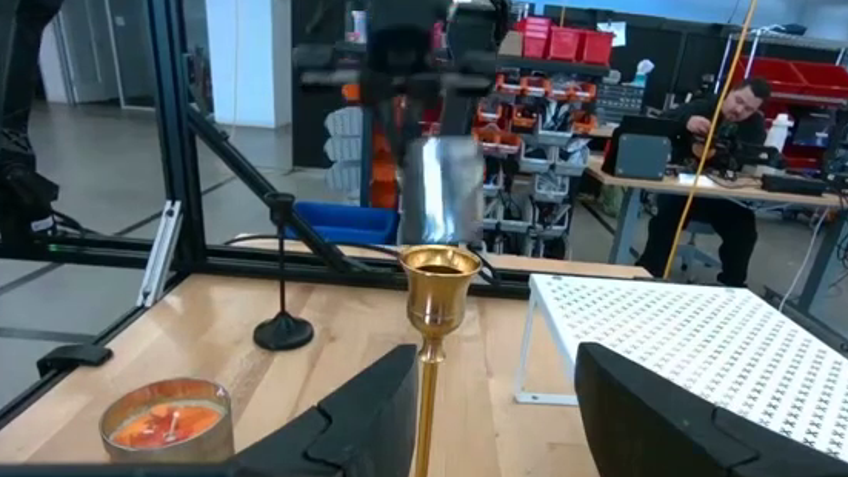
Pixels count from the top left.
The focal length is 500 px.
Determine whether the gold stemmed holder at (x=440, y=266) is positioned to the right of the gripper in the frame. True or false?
False.

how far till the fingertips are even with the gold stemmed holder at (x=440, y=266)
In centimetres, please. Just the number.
8.9

